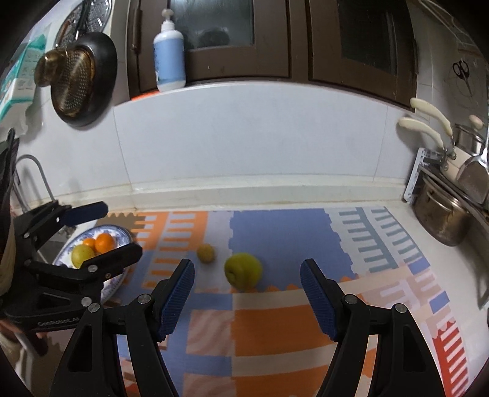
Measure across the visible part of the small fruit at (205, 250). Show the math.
Real size ≈ 2.9 cm
Edge pixels: (205, 243), (205, 263)
Size in the image = 263 − 243 = 20 px
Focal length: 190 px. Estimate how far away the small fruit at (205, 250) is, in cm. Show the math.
Distance from the camera = focal length × real size ÷ size in the image = 190 × 2.9 ÷ 20 = 27.6 cm
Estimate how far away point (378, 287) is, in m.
0.214
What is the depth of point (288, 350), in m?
0.163
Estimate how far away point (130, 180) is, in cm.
37.0
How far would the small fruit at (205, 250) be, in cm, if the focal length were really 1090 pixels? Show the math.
Distance from the camera = focal length × real size ÷ size in the image = 1090 × 2.9 ÷ 20 = 158.1 cm
